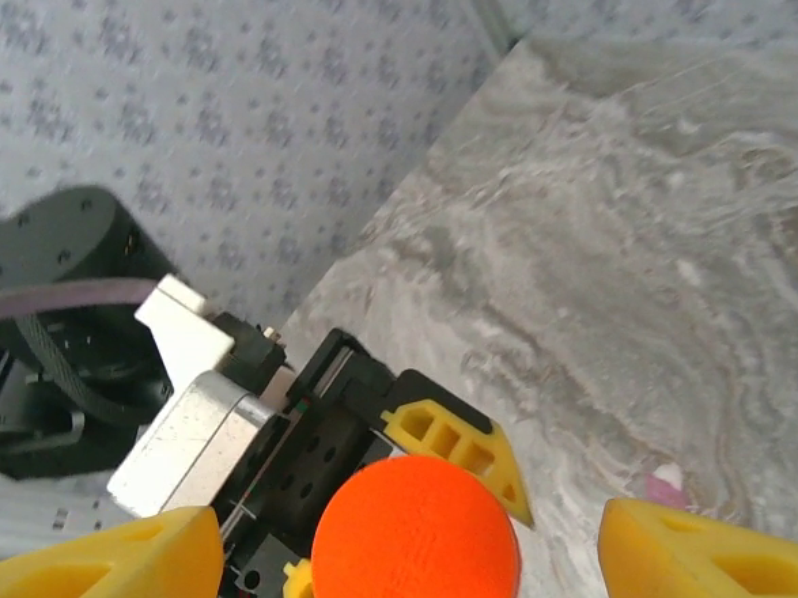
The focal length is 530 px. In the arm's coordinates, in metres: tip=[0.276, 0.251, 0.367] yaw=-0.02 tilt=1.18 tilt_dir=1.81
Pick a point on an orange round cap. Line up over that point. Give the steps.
Orange round cap: at (416, 556)
Spot straight below the gripper: (500, 572)
Offset right in the picture ≈ -0.017 m
Offset up in the picture ≈ 0.005 m
Picture right, in the arm's axes = (cos(yaw), sin(yaw)) = (cos(-0.02), sin(-0.02)) = (1.000, -0.020)
Picture up, in the arm's axes = (-sin(yaw), cos(yaw)) = (0.020, 1.000)
Move = offset right × picture right + offset up × picture up = -0.017 × (1.000, -0.020) + 0.005 × (0.020, 1.000) = (-0.017, 0.005) m
New position = tip + move = (0.276, 0.251) + (-0.017, 0.005) = (0.259, 0.256) m
Distance to move = √((-0.017)² + 0.005²) = 0.018 m
Lined up to begin with (within 0.02 m)? 0.018 < 0.02, so yes
